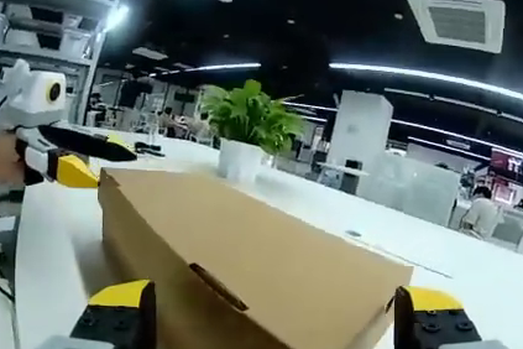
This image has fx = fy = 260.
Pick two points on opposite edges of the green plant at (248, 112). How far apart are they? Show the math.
Real size ≈ 35.8 cm
Opposite edges: (203, 98), (302, 129)
Size in the image = √((302 − 203)² + (129 − 98)²) = 104 px
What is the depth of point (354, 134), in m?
5.208
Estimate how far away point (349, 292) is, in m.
0.126
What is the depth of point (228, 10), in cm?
314.5
